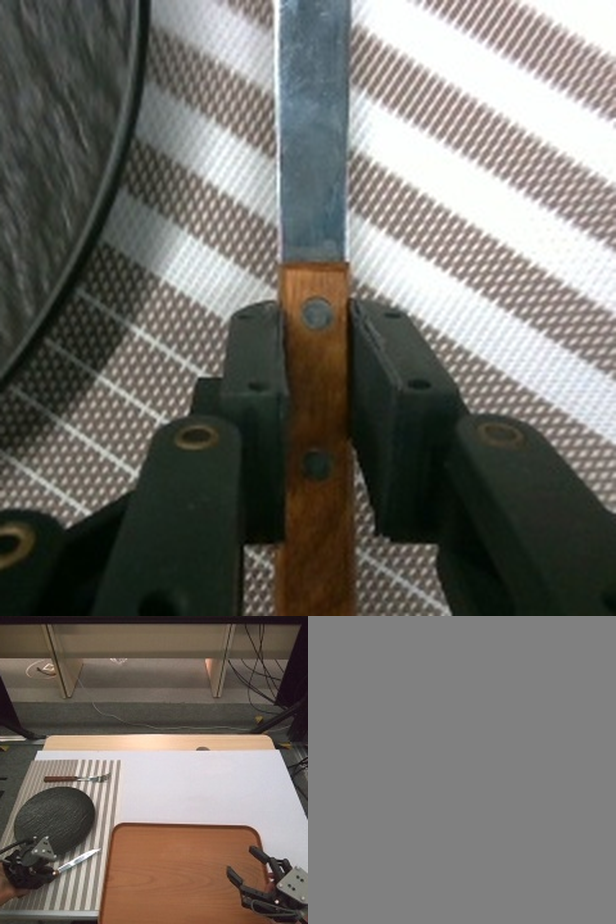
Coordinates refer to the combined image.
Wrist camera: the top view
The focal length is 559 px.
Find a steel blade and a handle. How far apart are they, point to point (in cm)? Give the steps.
Steel blade: pixel (314, 129), depth ~ 9.9 cm
Handle: pixel (317, 424), depth ~ 9.4 cm
Gap in the image plane ~ 5.1 cm
Depth gap = 9.9 - 9.4 = 0.5 cm
Distance = sqrt(gap in the image plane**2 + depth gap**2) = sqrt(5.1**2 + 0.5**2) = 5.1 cm
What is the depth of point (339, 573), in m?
0.093
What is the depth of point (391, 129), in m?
0.124
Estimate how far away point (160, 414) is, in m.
0.127
